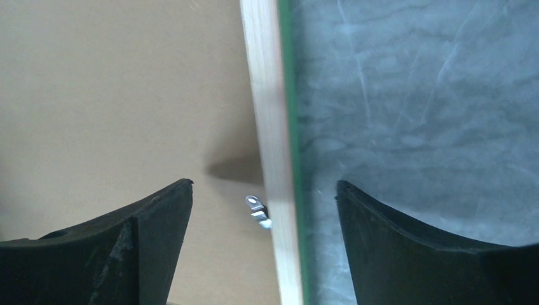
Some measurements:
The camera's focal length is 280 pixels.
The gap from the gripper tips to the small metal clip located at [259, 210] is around 1.2 inches.
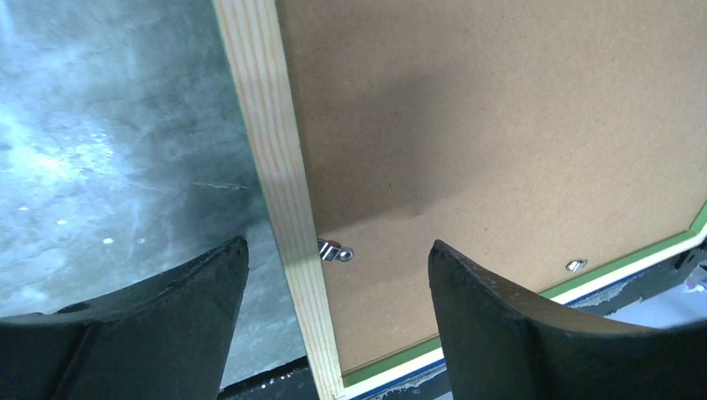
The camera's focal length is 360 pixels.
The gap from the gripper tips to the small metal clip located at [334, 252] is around 0.6 inches.
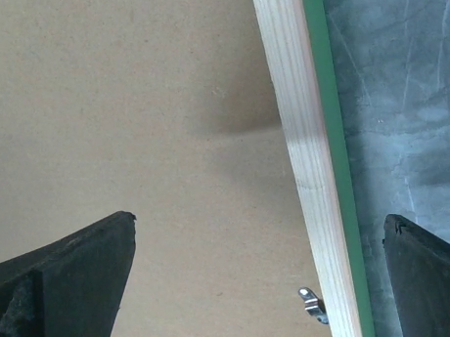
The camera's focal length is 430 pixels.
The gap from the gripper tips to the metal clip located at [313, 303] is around 3.2 inches.
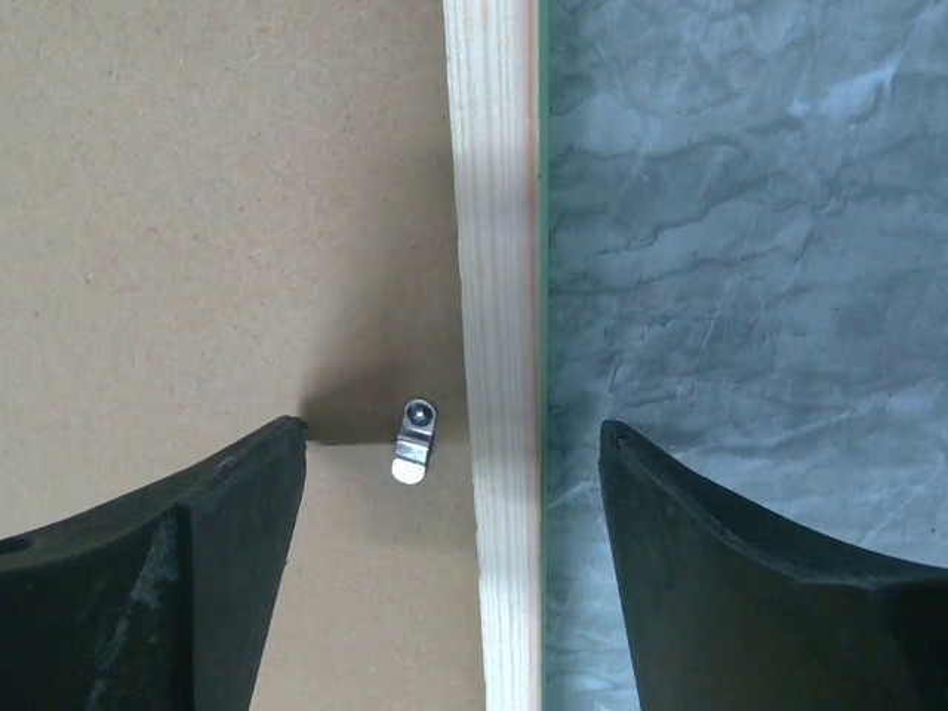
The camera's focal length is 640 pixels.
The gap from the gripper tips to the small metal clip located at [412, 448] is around 0.5 inches.
